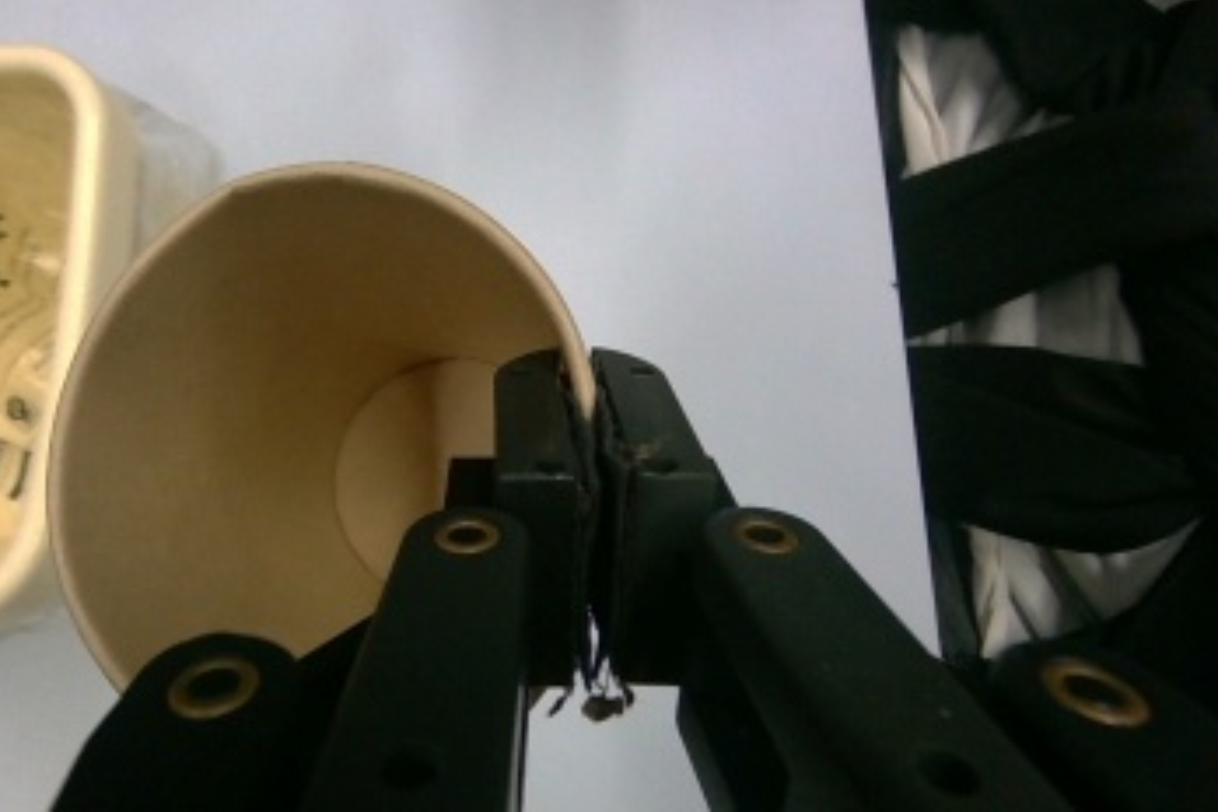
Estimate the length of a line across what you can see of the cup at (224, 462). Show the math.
Actual size: about 7.2 cm
Edge pixels: (71, 604), (488, 220)
Size in pixels = sqrt((488 - 71)^2 + (604 - 220)^2) = 567 px
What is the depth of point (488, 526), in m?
0.074
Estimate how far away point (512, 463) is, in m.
0.081
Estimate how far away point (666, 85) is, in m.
0.352
